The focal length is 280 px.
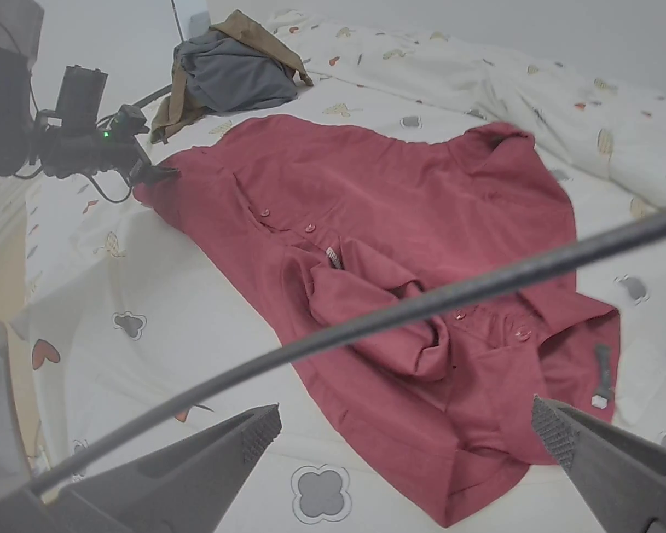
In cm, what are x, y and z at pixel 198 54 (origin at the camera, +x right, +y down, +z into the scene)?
(-35.3, -49.8, 58.4)

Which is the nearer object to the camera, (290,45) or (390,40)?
(390,40)

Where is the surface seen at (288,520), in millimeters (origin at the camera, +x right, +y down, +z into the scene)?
(-42, 178, 164)

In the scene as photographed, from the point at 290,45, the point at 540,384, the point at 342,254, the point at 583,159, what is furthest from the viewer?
the point at 290,45

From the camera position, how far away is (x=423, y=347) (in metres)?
0.170

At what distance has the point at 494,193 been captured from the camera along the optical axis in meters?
0.316

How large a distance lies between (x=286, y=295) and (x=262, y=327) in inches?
1.54

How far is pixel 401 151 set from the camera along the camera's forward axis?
40.3 centimetres

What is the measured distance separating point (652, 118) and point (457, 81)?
48.8 cm

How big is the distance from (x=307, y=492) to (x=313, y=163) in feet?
1.281

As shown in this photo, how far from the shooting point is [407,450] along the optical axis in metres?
0.155

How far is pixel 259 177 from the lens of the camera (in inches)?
16.52

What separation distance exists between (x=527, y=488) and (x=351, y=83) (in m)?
0.879

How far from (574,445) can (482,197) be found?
322 millimetres

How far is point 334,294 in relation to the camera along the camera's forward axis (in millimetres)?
236

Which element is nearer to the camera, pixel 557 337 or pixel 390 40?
pixel 557 337

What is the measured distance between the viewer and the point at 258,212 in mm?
360

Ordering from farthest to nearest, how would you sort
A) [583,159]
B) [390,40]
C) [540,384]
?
[390,40], [583,159], [540,384]

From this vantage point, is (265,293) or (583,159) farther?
(583,159)

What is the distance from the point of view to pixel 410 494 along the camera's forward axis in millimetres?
149

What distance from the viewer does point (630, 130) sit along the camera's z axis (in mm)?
303

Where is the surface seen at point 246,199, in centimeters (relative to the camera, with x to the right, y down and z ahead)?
(-11.7, -8.8, 38.1)

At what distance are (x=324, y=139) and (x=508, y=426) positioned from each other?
0.457 metres
